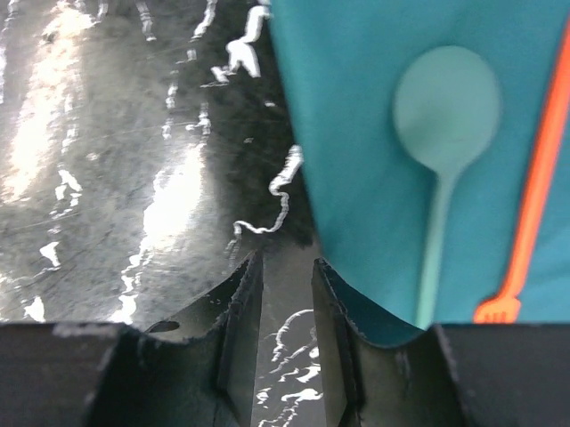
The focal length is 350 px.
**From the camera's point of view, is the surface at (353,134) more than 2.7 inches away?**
Yes.

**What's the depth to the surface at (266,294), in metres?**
Approximately 0.170 metres.

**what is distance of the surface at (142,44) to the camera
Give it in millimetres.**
I'd estimate 118 millimetres.

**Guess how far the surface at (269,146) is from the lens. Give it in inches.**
Looks like 5.4 inches.

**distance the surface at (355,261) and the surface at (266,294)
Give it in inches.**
Somewhere around 1.8 inches.

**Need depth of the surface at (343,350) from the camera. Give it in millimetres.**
About 64 millimetres.

